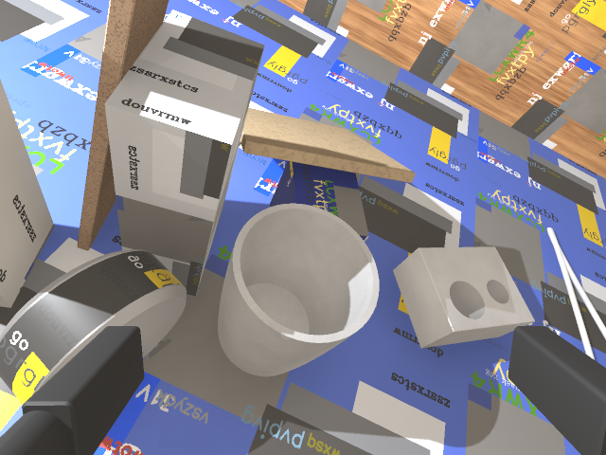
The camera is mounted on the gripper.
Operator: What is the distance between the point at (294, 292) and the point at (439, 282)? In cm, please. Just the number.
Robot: 11
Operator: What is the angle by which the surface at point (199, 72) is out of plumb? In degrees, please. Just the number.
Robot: 90
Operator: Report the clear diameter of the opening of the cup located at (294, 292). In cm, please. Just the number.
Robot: 7
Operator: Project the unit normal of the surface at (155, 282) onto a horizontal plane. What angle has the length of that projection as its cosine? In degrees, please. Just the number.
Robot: 54
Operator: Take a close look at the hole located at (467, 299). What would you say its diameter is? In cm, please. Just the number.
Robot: 3
